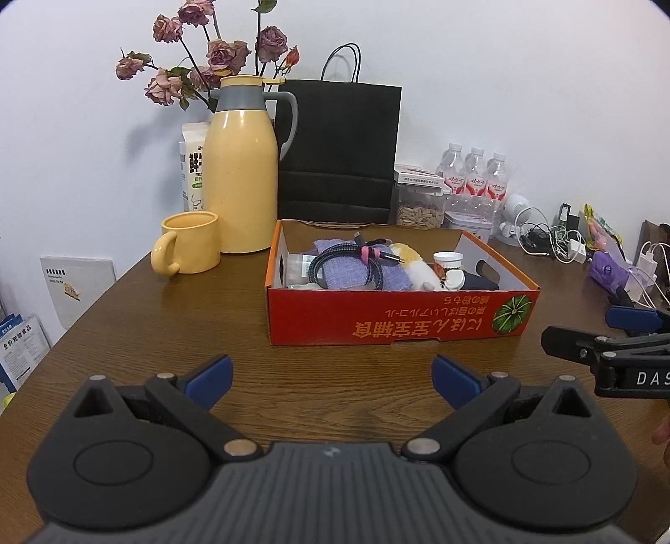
The distance between the lens and point (x=235, y=193) is 0.481 metres.
Point (x=215, y=291) lies at a distance from point (x=532, y=101) of about 0.872 metres.
From the viewpoint of this photo, point (x=248, y=193) is 0.491 metres away.
The vector from point (x=248, y=193) to point (x=581, y=228) has a length of 0.929 metres.
Point (x=152, y=208) is at a depth of 0.748 metres.
